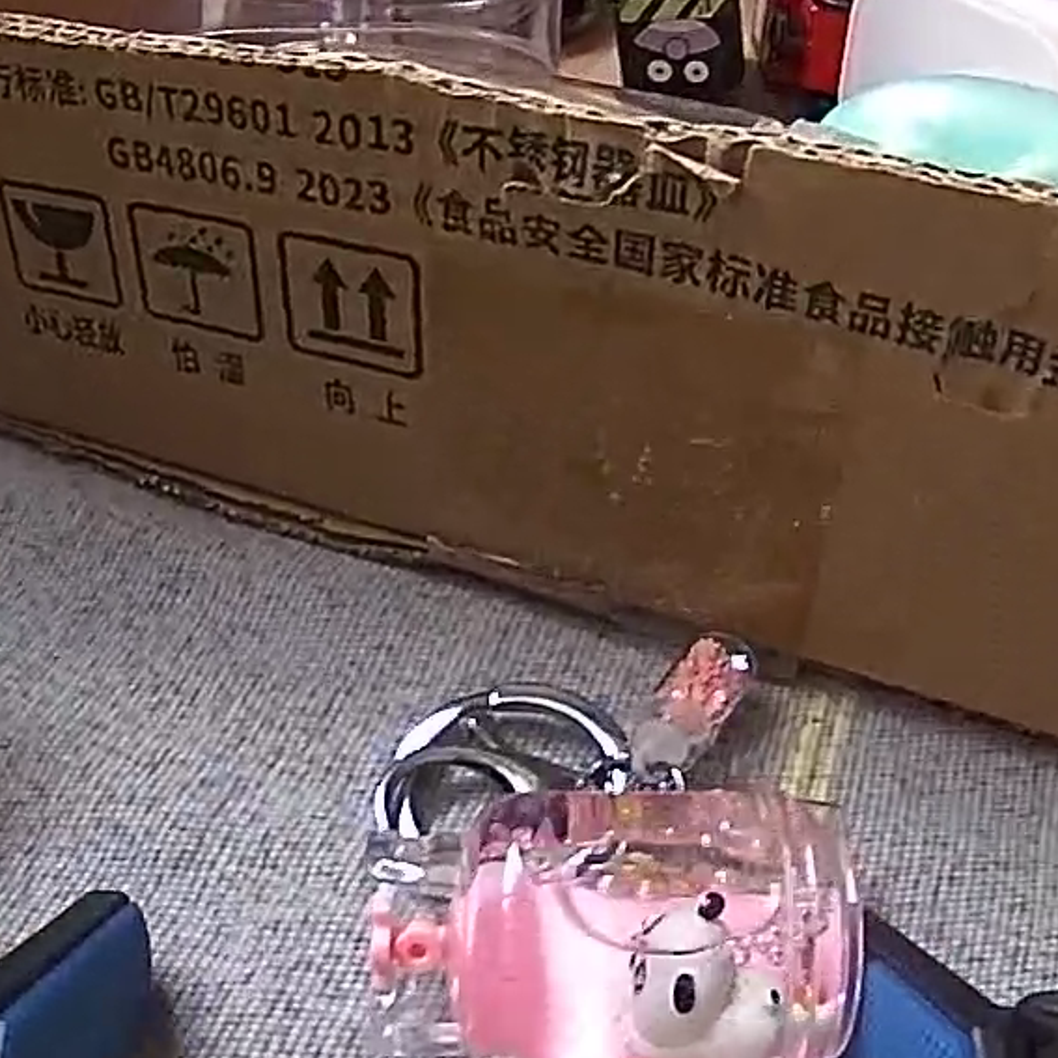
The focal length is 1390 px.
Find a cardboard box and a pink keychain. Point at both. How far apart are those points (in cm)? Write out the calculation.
Cardboard box: at (1023, 458), depth ~ 15.0 cm
Pink keychain: at (620, 928), depth ~ 12.2 cm
Offset across the image ~ 6.7 cm
Depth offset = 15.0 - 12.2 = 2.8 cm
Total distance = sqrt(offset across the image**2 + depth offset**2) = sqrt(6.7**2 + 2.8**2) = 7.3 cm
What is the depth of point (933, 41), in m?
0.235
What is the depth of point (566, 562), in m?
0.192
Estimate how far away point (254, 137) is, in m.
0.163
